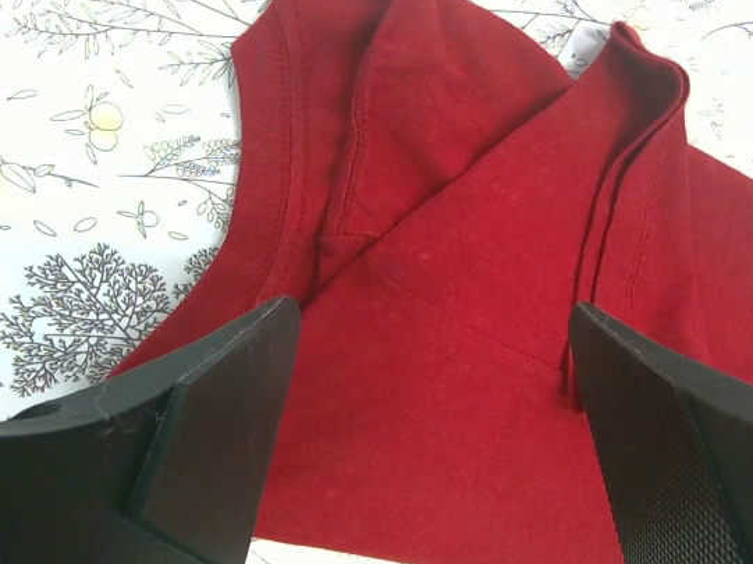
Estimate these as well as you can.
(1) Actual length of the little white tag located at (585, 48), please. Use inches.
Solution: ~1.0 inches
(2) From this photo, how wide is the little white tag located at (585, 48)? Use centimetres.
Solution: ~1.5 centimetres
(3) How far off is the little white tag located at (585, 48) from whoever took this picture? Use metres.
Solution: ~0.235 metres
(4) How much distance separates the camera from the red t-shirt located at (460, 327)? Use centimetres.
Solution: ~22.0 centimetres
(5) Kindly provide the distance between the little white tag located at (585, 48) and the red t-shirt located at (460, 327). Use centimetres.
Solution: ~13.1 centimetres
